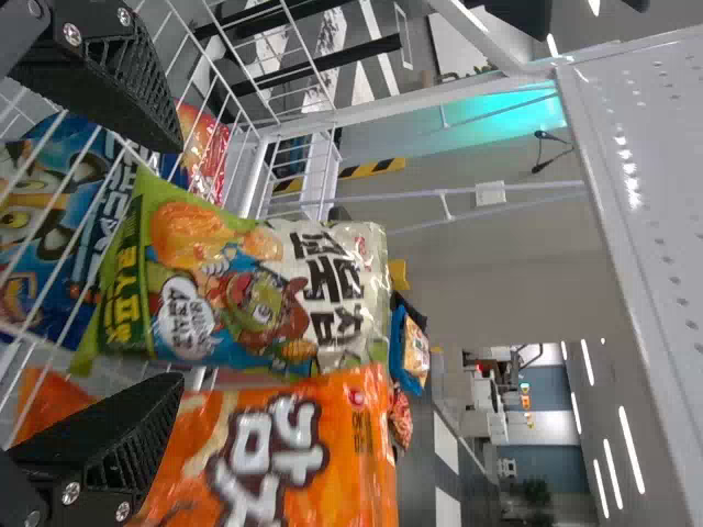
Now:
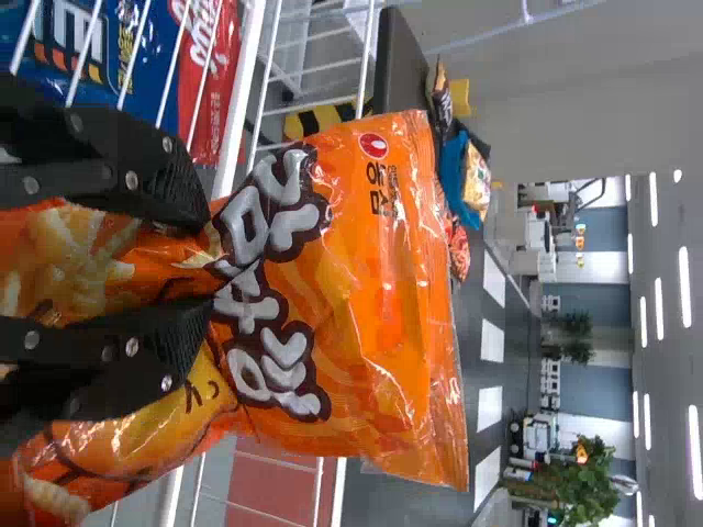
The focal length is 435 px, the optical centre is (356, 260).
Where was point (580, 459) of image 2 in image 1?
out of view
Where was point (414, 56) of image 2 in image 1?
hidden
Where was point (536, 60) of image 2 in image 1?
[460, 248]
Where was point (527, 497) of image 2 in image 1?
out of view
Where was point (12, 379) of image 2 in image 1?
on the gripper
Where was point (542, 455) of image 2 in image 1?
out of view
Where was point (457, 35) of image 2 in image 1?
[394, 225]
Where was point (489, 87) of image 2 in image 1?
[423, 267]
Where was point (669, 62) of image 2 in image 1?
[562, 254]
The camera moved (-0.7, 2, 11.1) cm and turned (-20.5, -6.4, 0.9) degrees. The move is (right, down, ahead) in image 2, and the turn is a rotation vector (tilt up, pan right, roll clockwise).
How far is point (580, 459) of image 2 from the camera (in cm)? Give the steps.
In image 1: out of view, so can't triangulate
Depth ≈ 737.4 cm
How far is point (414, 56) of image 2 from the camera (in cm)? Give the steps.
In image 1: hidden, so can't triangulate
Depth ≈ 118.4 cm
